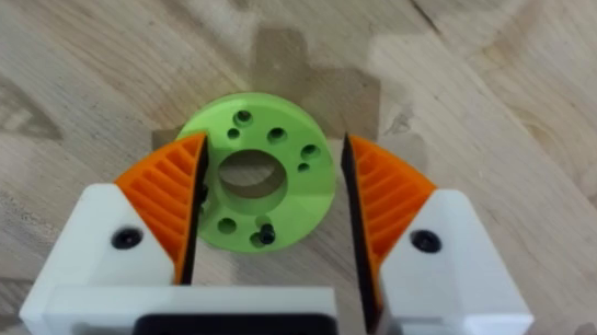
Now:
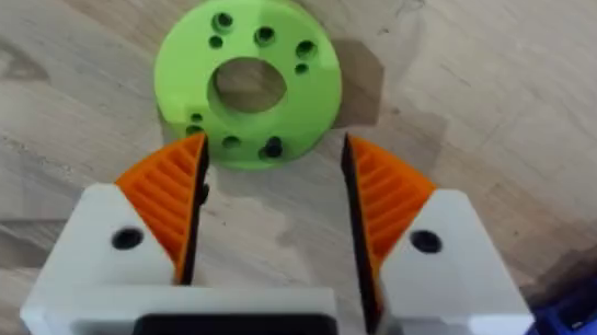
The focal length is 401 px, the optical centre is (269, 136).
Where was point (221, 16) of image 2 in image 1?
[241, 113]
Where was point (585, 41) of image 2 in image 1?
[531, 178]
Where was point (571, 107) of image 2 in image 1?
[518, 232]
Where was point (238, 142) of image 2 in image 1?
[233, 226]
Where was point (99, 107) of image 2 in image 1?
[102, 173]
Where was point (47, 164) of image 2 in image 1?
[31, 221]
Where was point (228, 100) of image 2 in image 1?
[230, 188]
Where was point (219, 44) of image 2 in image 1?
[236, 135]
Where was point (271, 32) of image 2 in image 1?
[282, 133]
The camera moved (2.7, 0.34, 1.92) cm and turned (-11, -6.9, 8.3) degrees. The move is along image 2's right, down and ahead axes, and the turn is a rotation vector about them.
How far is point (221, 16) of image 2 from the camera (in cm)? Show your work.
In image 1: (241, 113)
Lens distortion: small
Without the rotation = (241, 113) rotated by (11, 6.9, -8.3) degrees = (280, 35)
Disparity in x = 280 − 221 = 59 px
Pixels from centre = 280 − 269 = 11 px
Depth = (focal length × move right − pixels from centre × move ahead) / disparity = (401 × 2.7 − 11 × 1.92) / 59 = (1082.7 − 21.12) / 59 = 1061.58 / 59 = 18.0 cm
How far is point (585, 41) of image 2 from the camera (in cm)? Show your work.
In image 1: (531, 178)
Lens distortion: small
Without the rotation = (531, 178) rotated by (11, 6.9, -8.3) degrees = (607, 55)
Disparity in x = 607 − 585 = 22 px
Pixels from centre = 607 − 269 = 338 px
Depth = (focal length × move right − pixels from centre × move ahead) / disparity = (401 × 2.7 − 338 × 1.92) / 22 = (1082.7 − 648.96) / 22 = 433.74 / 22 = 19.7 cm
